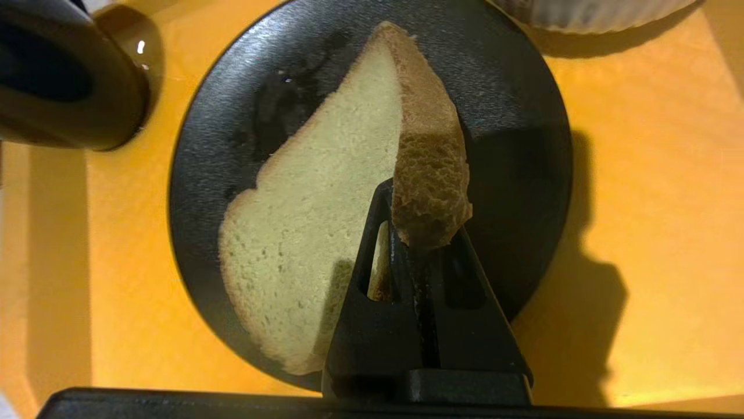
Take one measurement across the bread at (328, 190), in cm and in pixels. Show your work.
Physical size ≈ 13.6 cm
Edge pixels: (249, 332), (412, 41)
Apparent size = √((412 − 249)² + (332 − 41)²) = 334 px
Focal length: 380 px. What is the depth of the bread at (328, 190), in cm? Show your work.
Depth = focal length × physical size ÷ apparent size = 380 × 13.6 ÷ 334 = 15.5 cm
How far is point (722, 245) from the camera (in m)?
0.146
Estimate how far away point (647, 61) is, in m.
0.165
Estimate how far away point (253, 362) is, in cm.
17.5
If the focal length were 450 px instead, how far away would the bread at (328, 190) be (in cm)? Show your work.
Depth = focal length × physical size ÷ apparent size = 450 × 13.6 ÷ 334 = 18.3 cm
